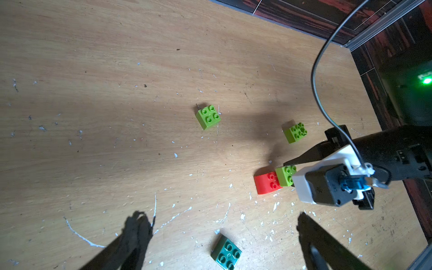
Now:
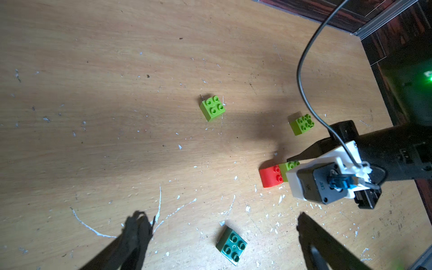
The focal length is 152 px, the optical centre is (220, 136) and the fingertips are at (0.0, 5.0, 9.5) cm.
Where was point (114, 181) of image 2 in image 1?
[110, 190]
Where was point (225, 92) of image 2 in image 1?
[220, 101]
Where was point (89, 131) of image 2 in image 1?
[85, 140]
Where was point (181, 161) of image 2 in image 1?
[177, 169]
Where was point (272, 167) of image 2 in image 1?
[266, 174]
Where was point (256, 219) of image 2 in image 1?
[251, 227]
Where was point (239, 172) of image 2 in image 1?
[235, 180]
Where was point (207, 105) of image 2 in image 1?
[203, 114]
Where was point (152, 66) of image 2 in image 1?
[149, 76]
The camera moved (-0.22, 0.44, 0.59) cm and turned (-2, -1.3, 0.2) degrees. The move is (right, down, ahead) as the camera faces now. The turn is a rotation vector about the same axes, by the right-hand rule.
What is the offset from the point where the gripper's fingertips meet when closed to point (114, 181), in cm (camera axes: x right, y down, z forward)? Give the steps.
In image 1: (110, 190)
Lens distortion: small
Without the rotation = (110, 190) rotated by (2, 1.3, -0.2) degrees = (117, 184)
Parallax in x = 117 - 114 = 3 px, too small to triangulate
Estimated depth ≈ 20.3 cm
Right of the camera ≈ -14.3 cm
Down from the camera ≈ 5.6 cm
From the fingertips = (right, down, depth) - fingertips = (-14.3, 5.6, 20.3) - (0.0, 5.0, 9.5) = (-14.3, 0.6, 10.8) cm
Between the fingers? no
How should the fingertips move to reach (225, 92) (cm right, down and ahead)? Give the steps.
In image 1: (220, 101)
Lens distortion: small
Without the rotation = (220, 101) rotated by (2, 1.3, -0.2) degrees = (223, 95)
Parallax in y = 95 - 92 = 3 px, too small to triangulate
Estimated depth ≈ 30.3 cm
Right of the camera ≈ 0.9 cm
Down from the camera ≈ -8.3 cm
From the fingertips = (right, down, depth) - fingertips = (0.9, -8.3, 30.3) - (0.0, 5.0, 9.5) = (0.9, -13.3, 20.8) cm
Between the fingers? no
